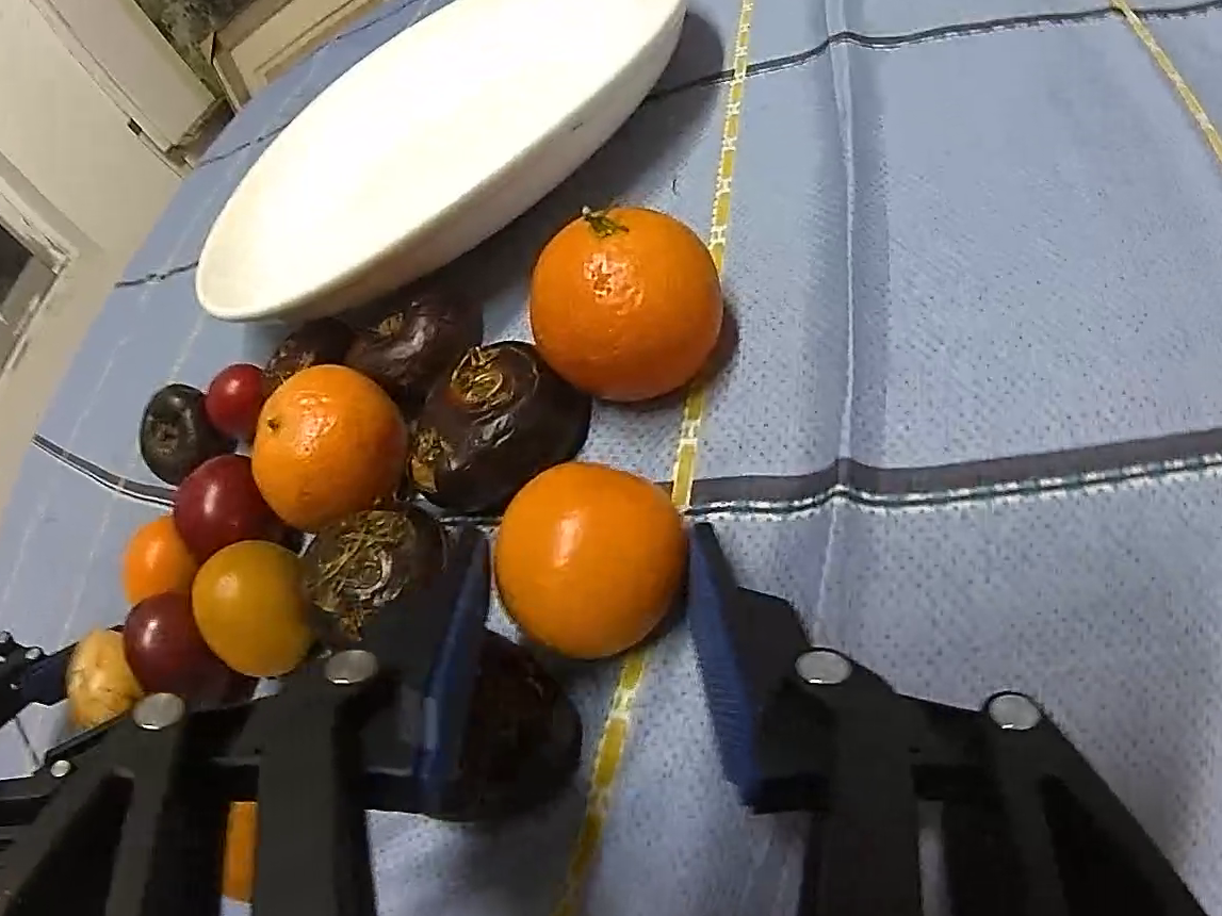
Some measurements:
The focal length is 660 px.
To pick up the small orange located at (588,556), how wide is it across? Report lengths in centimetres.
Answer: About 3.4 centimetres across.
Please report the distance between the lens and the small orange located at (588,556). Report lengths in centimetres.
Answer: I'd estimate 10.4 centimetres.
